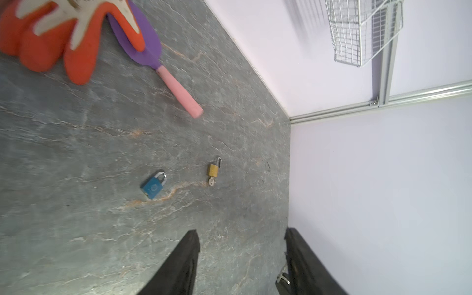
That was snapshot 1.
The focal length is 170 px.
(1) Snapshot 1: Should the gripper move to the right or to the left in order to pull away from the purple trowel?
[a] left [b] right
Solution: [b] right
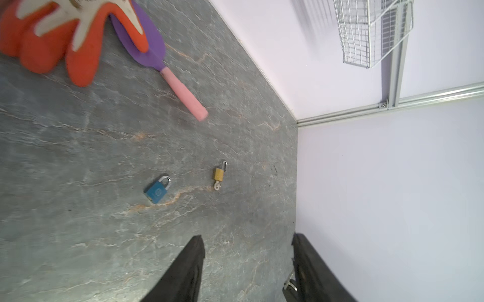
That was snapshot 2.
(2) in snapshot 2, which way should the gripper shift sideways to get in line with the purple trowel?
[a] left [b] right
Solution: [a] left
